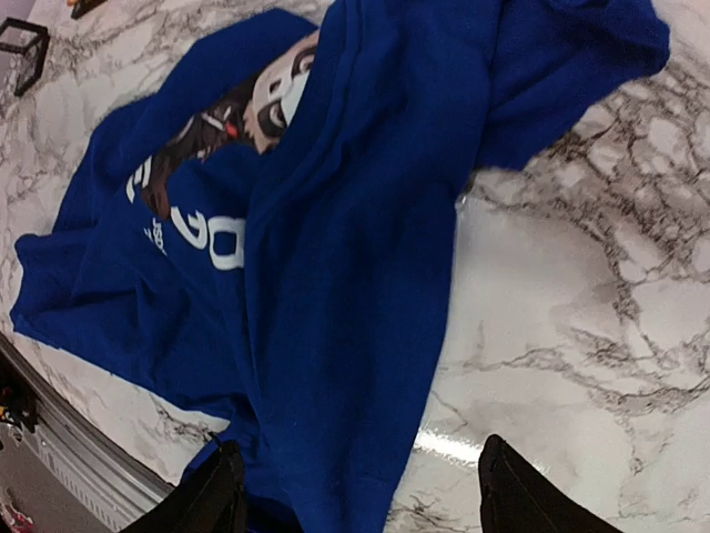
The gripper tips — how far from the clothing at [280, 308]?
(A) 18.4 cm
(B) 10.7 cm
(B) 10.7 cm

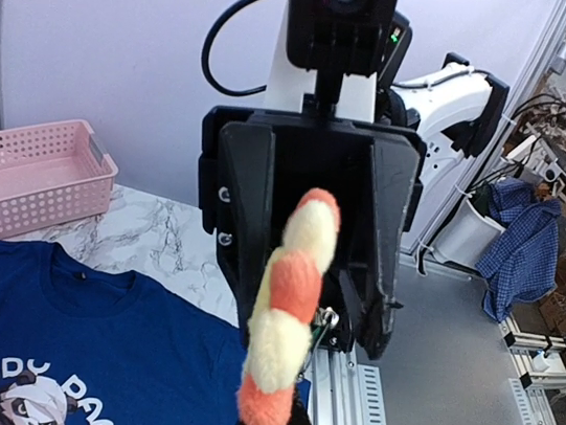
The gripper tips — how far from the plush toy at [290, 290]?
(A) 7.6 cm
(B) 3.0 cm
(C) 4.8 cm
(C) 4.8 cm

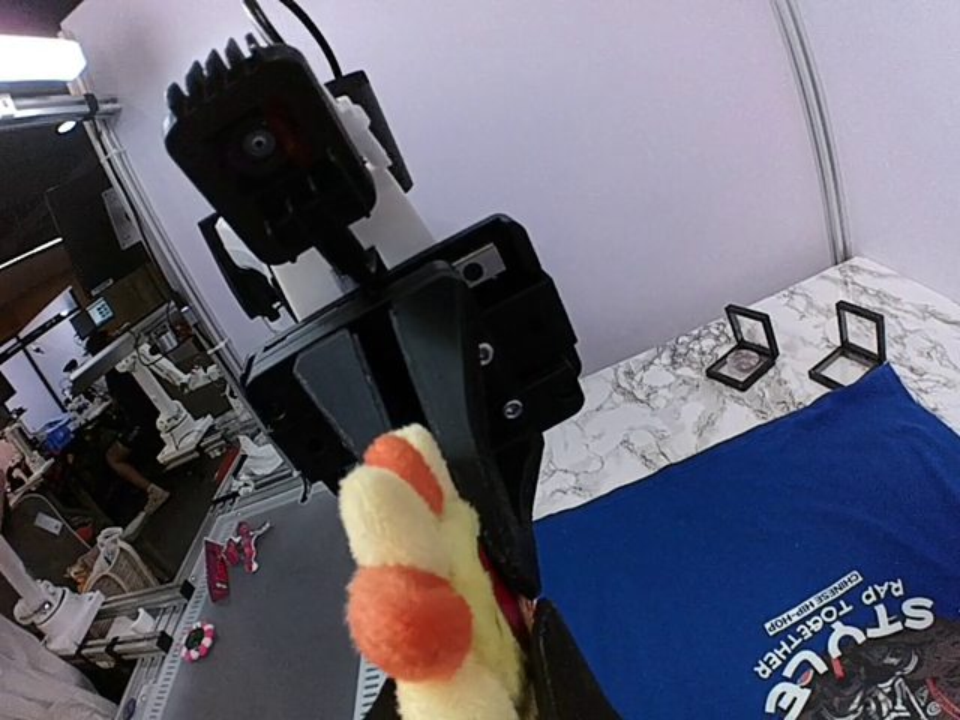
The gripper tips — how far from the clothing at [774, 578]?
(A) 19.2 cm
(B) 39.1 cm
(B) 39.1 cm

